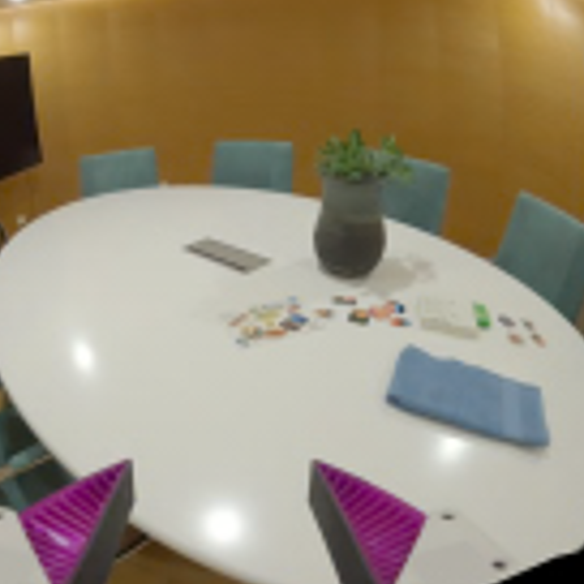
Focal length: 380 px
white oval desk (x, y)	(173, 384)
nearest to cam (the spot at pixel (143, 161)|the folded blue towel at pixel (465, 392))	the folded blue towel at pixel (465, 392)
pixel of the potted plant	(354, 216)
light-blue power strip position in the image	no light-blue power strip visible
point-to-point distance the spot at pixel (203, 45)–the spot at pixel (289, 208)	244.3cm
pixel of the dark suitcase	not visible
